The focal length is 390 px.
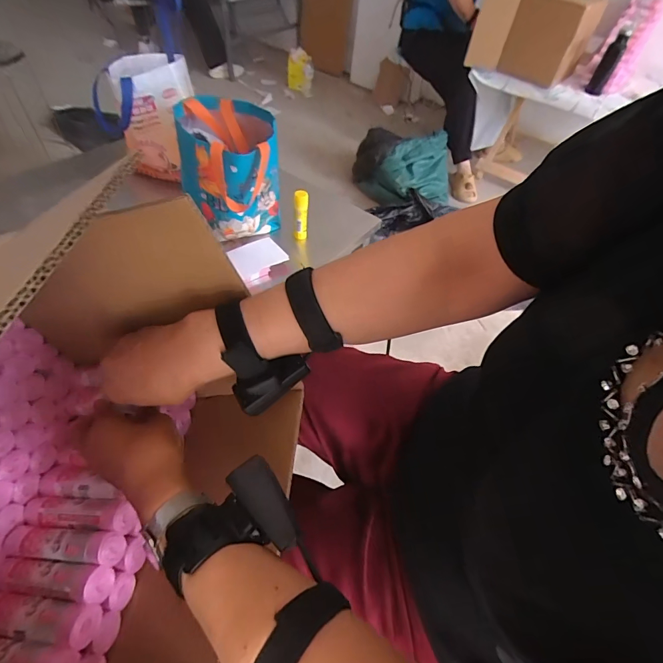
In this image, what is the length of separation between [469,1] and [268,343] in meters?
2.206

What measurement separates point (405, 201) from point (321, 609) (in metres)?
1.761

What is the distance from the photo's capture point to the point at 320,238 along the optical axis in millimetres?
972

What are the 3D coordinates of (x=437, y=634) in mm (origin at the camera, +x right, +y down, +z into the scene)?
(97, 278, 357)

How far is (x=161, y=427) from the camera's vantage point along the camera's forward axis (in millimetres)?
346

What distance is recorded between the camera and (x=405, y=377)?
20.62 inches

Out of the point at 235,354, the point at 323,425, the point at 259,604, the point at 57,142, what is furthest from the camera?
the point at 57,142

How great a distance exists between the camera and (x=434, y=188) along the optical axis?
1916 millimetres

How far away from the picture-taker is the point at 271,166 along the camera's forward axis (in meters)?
0.809

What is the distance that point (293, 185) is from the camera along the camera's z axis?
1.220m

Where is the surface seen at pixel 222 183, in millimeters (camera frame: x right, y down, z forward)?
(-222, -303, 793)

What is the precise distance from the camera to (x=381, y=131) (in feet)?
6.339

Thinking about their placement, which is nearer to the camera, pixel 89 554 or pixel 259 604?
pixel 259 604

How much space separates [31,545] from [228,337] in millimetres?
283

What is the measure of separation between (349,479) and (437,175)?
1742mm

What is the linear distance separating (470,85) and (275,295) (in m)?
2.085

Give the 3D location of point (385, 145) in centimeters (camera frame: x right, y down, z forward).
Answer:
(25.9, -90.1, 188.0)

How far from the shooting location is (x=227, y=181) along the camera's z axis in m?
0.768

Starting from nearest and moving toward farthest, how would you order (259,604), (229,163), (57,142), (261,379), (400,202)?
(259,604) → (261,379) → (229,163) → (400,202) → (57,142)

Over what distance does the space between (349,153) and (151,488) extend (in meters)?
2.583

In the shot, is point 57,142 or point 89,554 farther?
point 57,142

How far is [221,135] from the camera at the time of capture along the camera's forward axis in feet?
2.951

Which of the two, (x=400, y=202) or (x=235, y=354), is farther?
(x=400, y=202)
